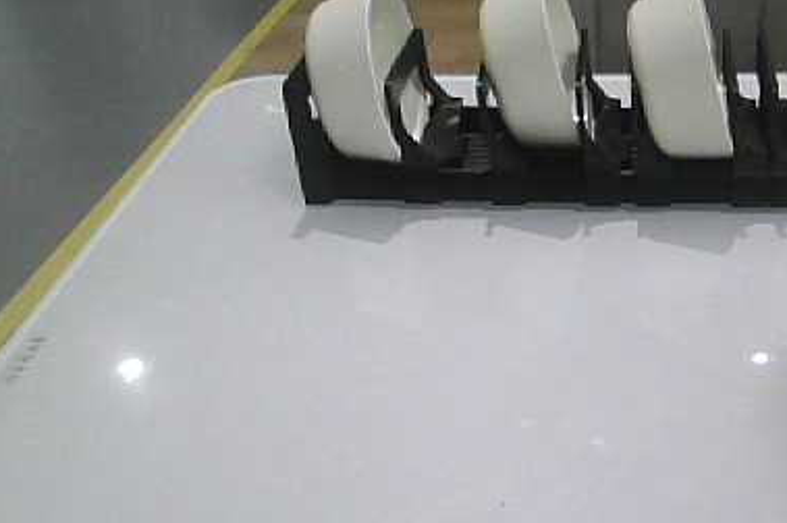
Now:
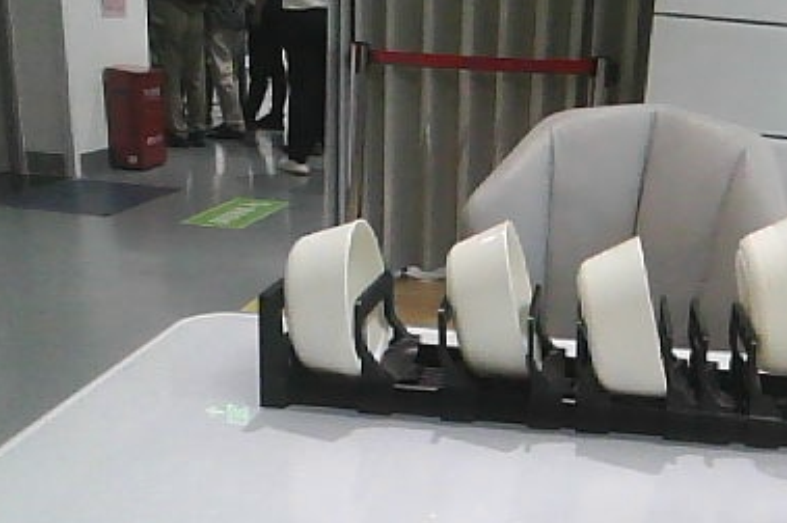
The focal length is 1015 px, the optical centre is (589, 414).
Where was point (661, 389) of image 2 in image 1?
[727, 149]
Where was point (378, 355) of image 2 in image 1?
[418, 134]
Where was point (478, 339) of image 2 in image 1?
[522, 109]
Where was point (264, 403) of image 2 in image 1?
[309, 200]
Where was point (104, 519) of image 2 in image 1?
[169, 363]
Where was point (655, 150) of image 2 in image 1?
out of view
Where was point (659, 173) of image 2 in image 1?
out of view
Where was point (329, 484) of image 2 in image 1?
[384, 299]
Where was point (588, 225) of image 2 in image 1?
out of view
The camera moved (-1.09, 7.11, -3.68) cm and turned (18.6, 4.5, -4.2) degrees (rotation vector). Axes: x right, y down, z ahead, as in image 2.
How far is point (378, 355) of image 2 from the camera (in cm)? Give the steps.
Match in image 1: (418, 134)
Lens distortion: small
Corrected for the turn = (418, 134) rotated by (-18.6, -4.5, 4.2) degrees = (351, 454)
Shift in y = 454 − 355 = 99 px
Pixels from centre = 454 − 414 = 40 px
Depth = (focal length × move down − pixels from centre × move ahead) / shift = (1015 × 7.11 − 40 × (-3.68)) / 99 = (7216.65 − (-147.2)) / 99 = 7363.85 / 99 = 74.4 cm
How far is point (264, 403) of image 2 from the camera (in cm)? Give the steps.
Match in image 1: (309, 200)
Lens distortion: small
Corrected for the turn = (309, 200) rotated by (-18.6, -4.5, 4.2) degrees = (231, 509)
Shift in y = 509 − 403 = 106 px
Pixels from centre = 509 − 414 = 95 px
Depth = (focal length × move down − pixels from centre × move ahead) / shift = (1015 × 7.11 − 95 × (-3.68)) / 106 = (7216.65 − (-349.6)) / 106 = 7566.25 / 106 = 71.4 cm
